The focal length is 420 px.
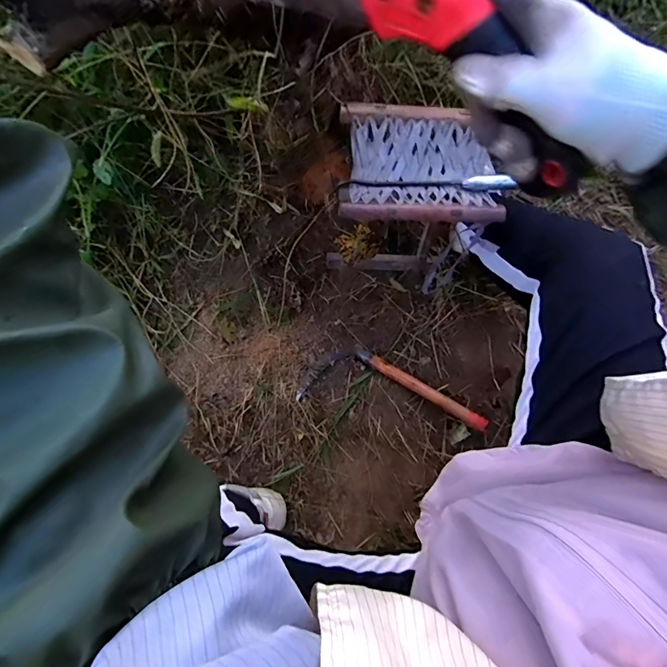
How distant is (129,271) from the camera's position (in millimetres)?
947

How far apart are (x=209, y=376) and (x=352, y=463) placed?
1.139 feet

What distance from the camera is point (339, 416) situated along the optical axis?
2.770 feet

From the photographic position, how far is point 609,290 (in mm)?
543

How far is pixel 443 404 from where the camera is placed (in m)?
0.80

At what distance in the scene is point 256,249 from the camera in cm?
95.7

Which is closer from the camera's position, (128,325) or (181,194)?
(128,325)

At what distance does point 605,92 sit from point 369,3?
0.14 metres

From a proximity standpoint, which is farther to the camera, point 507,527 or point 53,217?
point 507,527

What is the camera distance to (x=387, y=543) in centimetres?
74.5

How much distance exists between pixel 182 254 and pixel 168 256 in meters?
0.03

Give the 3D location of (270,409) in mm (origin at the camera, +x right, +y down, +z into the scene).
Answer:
(-129, 156, 850)

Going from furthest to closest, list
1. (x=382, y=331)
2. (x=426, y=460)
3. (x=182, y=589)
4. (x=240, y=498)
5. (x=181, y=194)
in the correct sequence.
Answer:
(x=181, y=194) → (x=382, y=331) → (x=426, y=460) → (x=240, y=498) → (x=182, y=589)

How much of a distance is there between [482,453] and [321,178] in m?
0.72

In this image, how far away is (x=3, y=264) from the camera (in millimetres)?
160

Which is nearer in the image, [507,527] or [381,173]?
[507,527]

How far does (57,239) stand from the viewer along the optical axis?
185 mm

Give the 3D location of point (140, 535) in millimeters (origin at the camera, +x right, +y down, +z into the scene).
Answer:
(-72, 76, 156)

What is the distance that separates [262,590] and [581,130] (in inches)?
11.68

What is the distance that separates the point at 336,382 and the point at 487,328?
0.34 metres

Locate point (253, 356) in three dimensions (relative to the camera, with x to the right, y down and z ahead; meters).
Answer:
(-0.172, 0.048, 0.890)

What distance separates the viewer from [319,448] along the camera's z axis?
814 mm

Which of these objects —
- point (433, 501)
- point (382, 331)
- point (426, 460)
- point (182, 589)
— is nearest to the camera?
point (182, 589)
